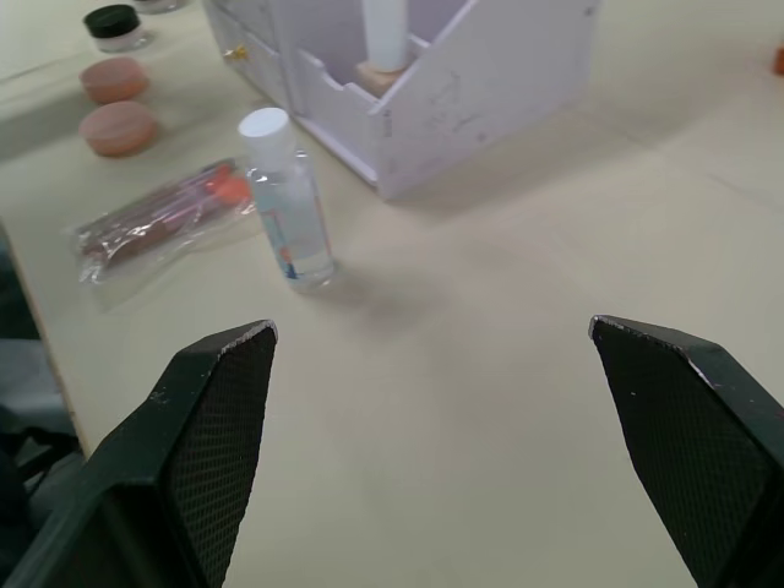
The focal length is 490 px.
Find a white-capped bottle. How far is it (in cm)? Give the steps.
Pixel: (282, 180)
Endpoints: (256, 208), (316, 189)
Span in the image = sqrt((316 - 256)^2 + (208 - 189)^2) = 63 px
True span ≈ 3.2 cm
Depth = focal length * true span / span in the image = 490 * 3.2 / 63 = 24.9 cm
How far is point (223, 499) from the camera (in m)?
0.070
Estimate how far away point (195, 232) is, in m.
0.325
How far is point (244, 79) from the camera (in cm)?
45.7
